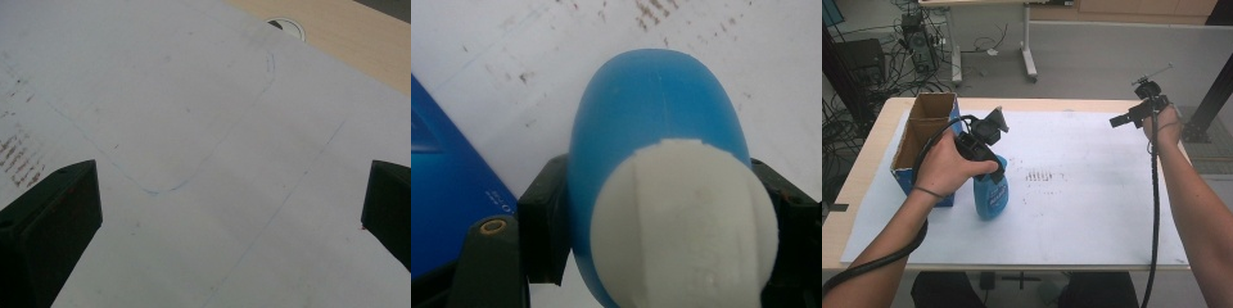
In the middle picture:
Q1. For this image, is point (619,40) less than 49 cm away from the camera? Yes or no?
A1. Yes

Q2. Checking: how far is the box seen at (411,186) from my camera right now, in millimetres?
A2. 159 mm

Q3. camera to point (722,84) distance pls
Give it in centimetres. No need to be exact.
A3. 25 cm

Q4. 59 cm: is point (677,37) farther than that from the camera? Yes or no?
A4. No

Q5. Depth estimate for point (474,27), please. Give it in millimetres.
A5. 252 mm

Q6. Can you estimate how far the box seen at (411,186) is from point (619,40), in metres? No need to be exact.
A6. 0.19 m

